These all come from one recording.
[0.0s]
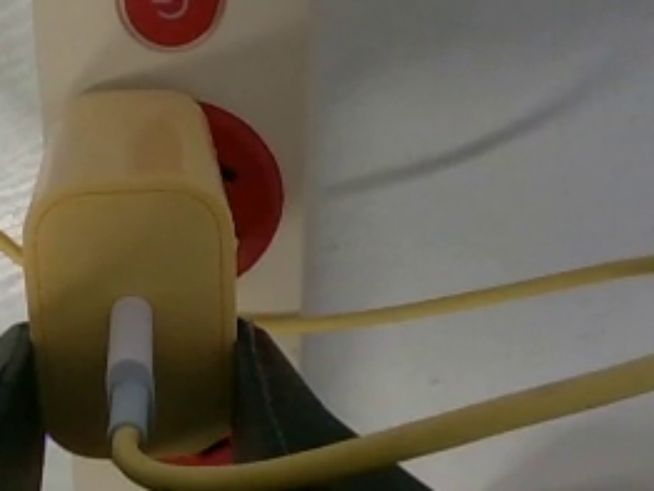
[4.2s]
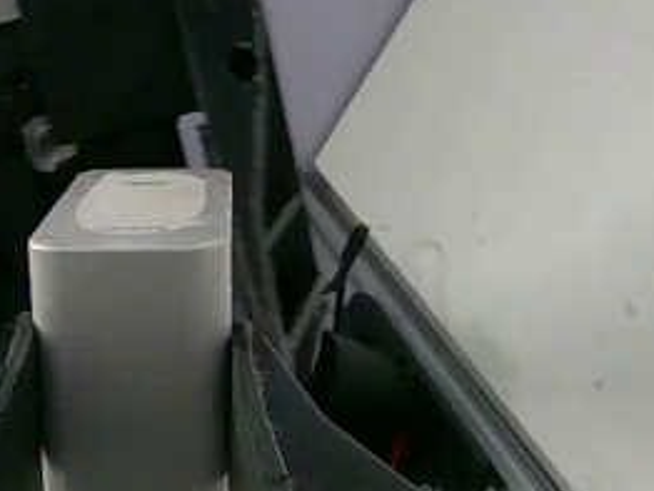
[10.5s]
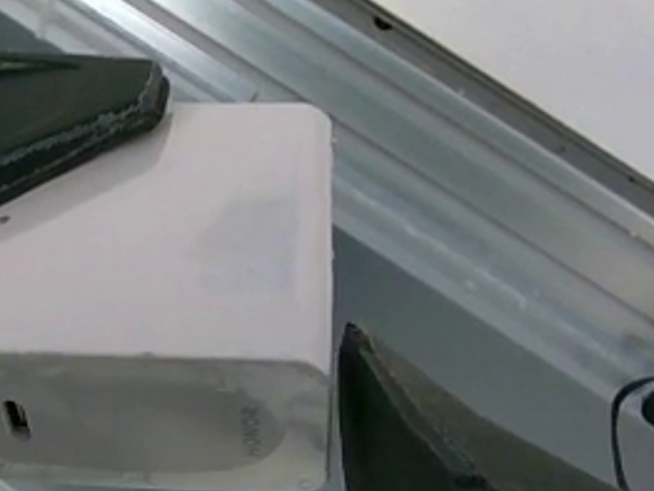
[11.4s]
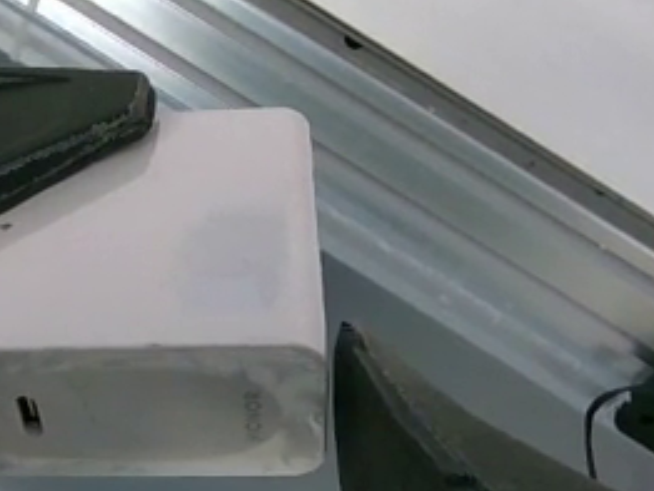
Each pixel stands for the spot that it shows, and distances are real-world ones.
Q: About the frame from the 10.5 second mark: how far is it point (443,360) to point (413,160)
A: 11.2 centimetres
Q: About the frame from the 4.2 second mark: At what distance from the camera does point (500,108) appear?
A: 67.3 centimetres
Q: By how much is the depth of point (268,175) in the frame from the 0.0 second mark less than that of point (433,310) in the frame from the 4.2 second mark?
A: 47.8 centimetres
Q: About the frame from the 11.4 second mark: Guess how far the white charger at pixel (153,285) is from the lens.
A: 13.9 centimetres
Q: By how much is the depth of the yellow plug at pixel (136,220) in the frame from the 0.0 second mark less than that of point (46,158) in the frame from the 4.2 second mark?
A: 12.5 centimetres
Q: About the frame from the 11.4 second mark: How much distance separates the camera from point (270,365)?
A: 13.1 centimetres
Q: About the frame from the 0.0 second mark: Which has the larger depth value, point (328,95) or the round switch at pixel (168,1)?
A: point (328,95)
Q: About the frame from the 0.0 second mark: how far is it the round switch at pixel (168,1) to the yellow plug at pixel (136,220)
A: 4.5 centimetres
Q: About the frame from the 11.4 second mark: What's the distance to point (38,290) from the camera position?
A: 13.6 centimetres
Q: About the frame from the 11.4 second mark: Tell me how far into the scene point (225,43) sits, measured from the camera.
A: 39.1 centimetres
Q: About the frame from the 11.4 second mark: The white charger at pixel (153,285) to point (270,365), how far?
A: 2.1 centimetres
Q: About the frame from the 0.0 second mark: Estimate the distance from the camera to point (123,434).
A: 11.2 centimetres
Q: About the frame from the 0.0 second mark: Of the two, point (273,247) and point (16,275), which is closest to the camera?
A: point (273,247)
